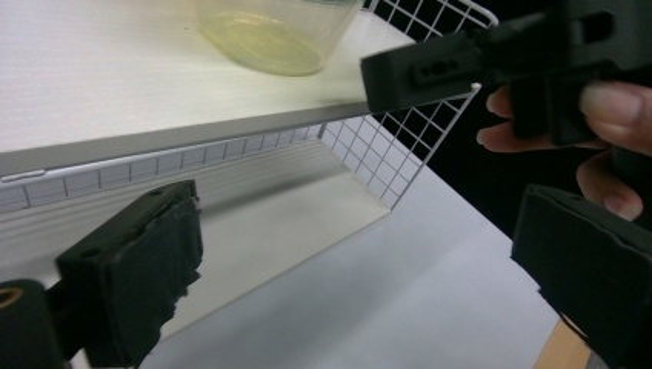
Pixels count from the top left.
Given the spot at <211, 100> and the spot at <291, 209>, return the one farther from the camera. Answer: spot at <291, 209>
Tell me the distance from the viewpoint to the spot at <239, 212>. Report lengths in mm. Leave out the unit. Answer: 344
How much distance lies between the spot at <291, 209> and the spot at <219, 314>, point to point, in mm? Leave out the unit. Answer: 135
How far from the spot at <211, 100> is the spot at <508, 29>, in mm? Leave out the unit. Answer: 115
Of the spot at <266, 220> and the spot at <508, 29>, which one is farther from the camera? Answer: spot at <266, 220>
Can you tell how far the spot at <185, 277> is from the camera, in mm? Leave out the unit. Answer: 80
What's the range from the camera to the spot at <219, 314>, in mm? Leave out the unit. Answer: 277
